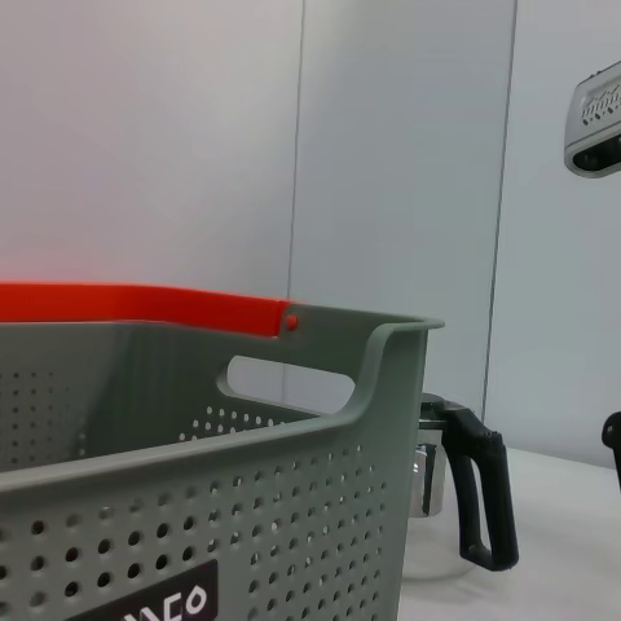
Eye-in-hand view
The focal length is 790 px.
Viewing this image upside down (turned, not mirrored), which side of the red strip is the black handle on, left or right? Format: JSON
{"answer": "left"}
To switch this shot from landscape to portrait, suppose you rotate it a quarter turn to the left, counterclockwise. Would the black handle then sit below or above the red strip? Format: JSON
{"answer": "above"}
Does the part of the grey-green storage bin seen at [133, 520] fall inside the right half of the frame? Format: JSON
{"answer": "no"}
